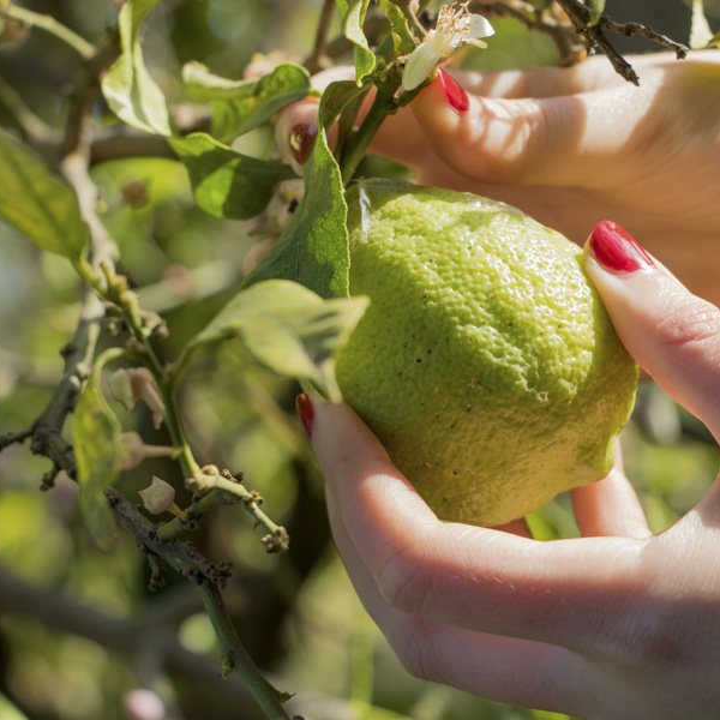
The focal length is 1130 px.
<question>Which object lies further away from the lens, the surface at (438, 393) or the surface at (102, 430)?</question>
<answer>The surface at (438, 393)</answer>
<question>Where along the depth axis is the green leaf located at (313, 227), counting from the camera? Round it. Spell it out.</question>
<answer>Twenty-three centimetres</answer>
<question>How much distance separates the camera from the green lemon located at (479, 353)? Round it. Spell it out.</question>
<answer>Twenty-five centimetres</answer>
<question>For this image, determine the depth of the surface at (627, 133). Round it. Spell it out.</question>
<answer>Thirty-one centimetres</answer>
<question>How much is the distance from the green leaf located at (313, 227) to the green lemon located at (479, 353)? Round it. Spell it out.</question>
<answer>Five centimetres</answer>
<question>How far into the scene is the surface at (657, 311), counting from the camera? Round it. Spell it out.</question>
<answer>Twenty-five centimetres</answer>
